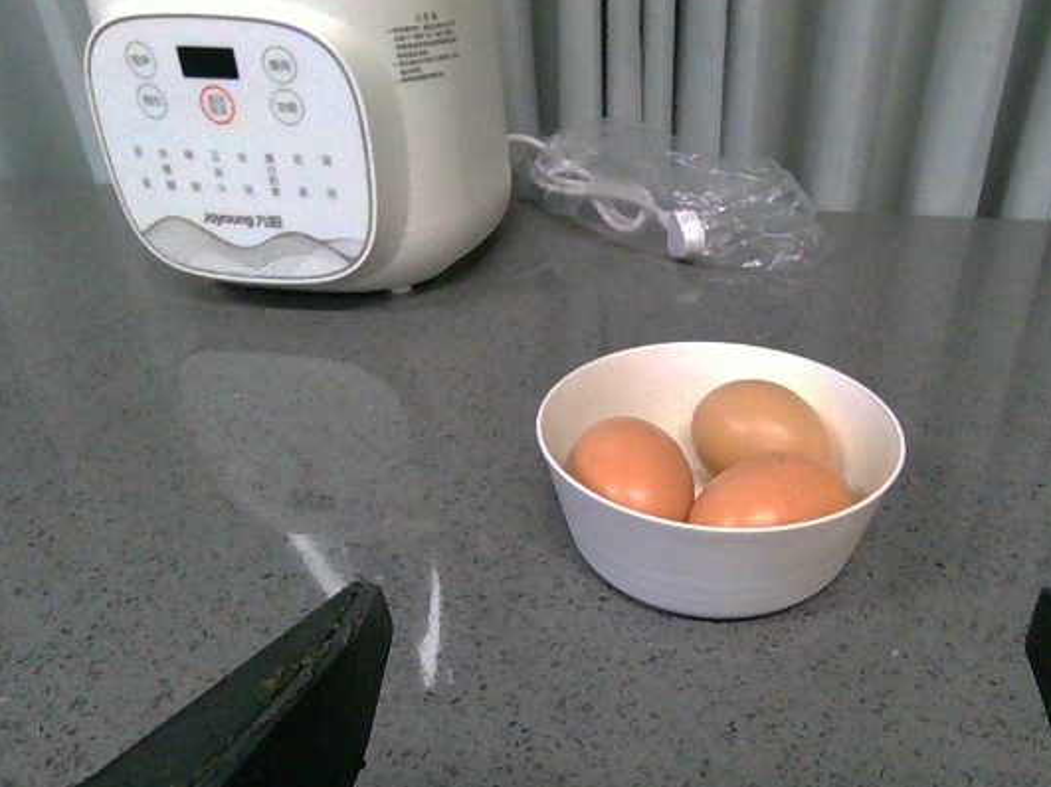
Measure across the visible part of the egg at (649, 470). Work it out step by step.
Actual size ~ 4.2 cm
Edge pixels: (580, 436), (693, 492)
Apparent size = sqrt((693 - 580)**2 + (492 - 436)**2) = 126 px
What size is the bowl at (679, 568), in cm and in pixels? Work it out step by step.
Actual size ~ 10.3 cm
Edge pixels: (553, 480), (893, 480)
Apparent size = 893 - 553 = 340 px
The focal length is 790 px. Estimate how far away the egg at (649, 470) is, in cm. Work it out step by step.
Depth = focal length * actual size / apparent size = 790 * 4.2 / 126 = 26.3 cm
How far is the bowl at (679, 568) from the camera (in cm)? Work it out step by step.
Depth = focal length * actual size / apparent size = 790 * 10.3 / 340 = 23.9 cm
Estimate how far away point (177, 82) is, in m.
0.388
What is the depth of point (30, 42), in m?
0.661
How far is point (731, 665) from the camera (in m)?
0.233
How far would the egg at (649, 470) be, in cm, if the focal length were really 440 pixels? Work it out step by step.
Depth = focal length * actual size / apparent size = 440 * 4.2 / 126 = 14.7 cm
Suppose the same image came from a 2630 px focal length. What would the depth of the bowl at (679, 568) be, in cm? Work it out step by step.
Depth = focal length * actual size / apparent size = 2630 * 10.3 / 340 = 79.7 cm
